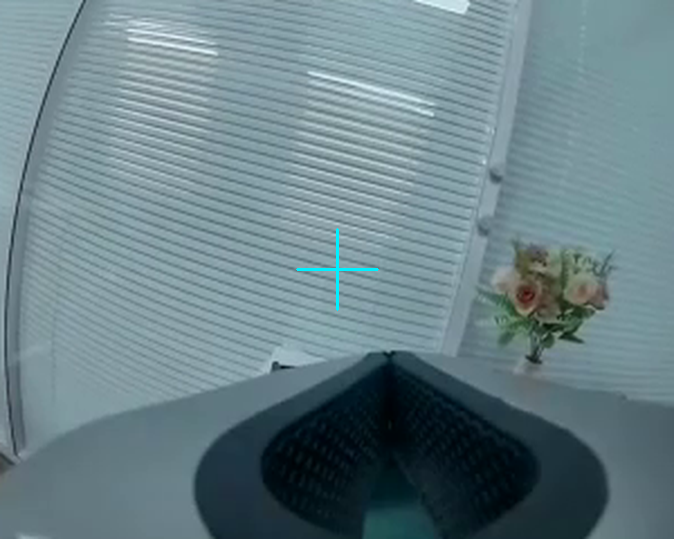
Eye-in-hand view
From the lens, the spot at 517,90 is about 56.7 cm away.
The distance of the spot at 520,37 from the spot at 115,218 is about 99.8 cm.
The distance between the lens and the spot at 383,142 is 63.1 cm.
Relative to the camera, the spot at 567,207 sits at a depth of 61.1 cm.
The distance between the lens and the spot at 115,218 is 72.5 cm.
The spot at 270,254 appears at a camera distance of 69.3 cm.
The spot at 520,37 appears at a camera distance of 54.6 cm.
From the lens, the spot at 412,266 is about 66.4 cm away.
